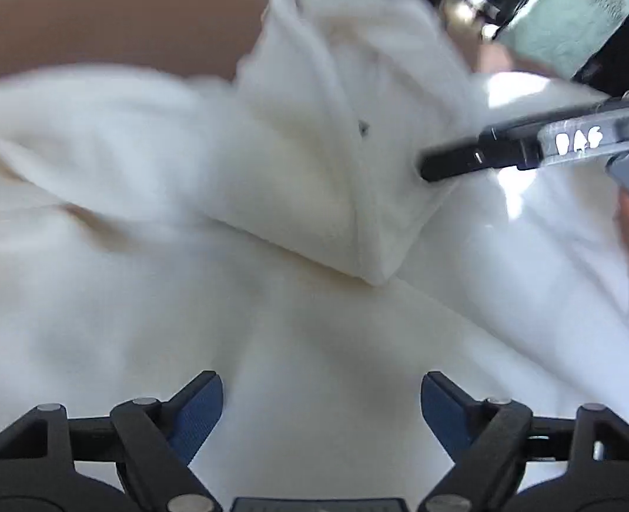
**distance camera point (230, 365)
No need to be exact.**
I'd say 0.15m.

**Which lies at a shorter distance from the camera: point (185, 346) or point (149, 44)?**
Should be point (185, 346).

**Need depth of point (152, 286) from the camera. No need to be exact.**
Approximately 0.16m.

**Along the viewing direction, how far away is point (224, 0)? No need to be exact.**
Close to 0.29m.

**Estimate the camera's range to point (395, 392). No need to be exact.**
The depth is 0.17m.

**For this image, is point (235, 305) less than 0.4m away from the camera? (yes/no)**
Yes.

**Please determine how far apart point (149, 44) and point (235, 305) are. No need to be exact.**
Straight line: 0.17m.

